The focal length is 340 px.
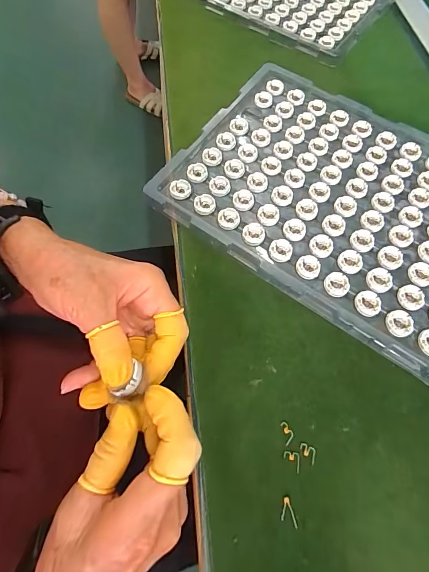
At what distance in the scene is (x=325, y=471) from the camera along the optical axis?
0.951ft

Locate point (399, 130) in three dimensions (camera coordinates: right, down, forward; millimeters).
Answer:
(226, -193, 360)

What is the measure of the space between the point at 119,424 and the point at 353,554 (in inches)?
7.73

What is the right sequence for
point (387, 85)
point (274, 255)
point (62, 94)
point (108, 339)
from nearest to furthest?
1. point (108, 339)
2. point (274, 255)
3. point (387, 85)
4. point (62, 94)

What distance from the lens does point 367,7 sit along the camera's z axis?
0.432 metres

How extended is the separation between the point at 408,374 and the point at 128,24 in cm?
137.9

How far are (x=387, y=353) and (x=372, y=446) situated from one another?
2.86 inches

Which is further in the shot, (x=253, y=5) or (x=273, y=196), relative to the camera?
(x=253, y=5)

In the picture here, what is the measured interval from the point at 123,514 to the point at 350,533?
178mm

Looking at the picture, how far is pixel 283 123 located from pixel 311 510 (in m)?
0.376

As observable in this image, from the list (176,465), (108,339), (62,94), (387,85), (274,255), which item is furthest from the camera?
(62,94)

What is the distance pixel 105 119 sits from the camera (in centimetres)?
145.4

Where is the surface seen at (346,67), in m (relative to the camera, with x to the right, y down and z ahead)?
(0.187, -0.313, 0.407)

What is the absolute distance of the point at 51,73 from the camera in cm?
138.0

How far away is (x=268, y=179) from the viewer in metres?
0.356

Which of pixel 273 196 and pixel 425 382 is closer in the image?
pixel 425 382

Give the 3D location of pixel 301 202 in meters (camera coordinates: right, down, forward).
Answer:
(0.095, -0.096, 0.343)

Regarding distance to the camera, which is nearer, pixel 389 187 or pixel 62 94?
pixel 389 187

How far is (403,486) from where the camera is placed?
284 mm

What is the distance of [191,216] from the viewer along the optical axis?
0.340m

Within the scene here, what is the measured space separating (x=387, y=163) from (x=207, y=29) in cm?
33.8

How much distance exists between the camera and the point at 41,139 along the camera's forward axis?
1549 millimetres

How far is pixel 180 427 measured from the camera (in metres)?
0.206
